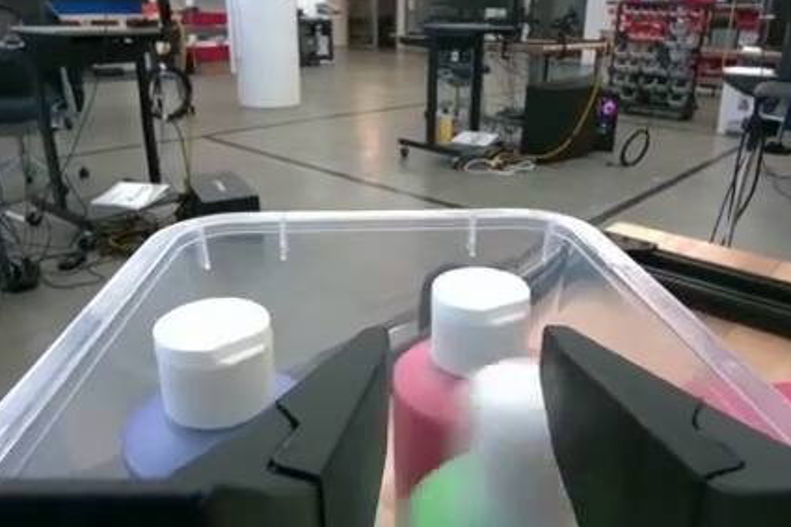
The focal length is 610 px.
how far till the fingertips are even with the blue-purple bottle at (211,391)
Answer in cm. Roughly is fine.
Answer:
Close to 2 cm.
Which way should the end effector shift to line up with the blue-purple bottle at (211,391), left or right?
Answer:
For the blue-purple bottle at (211,391), it's left.
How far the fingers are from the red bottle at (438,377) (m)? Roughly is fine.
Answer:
roughly 0.06 m
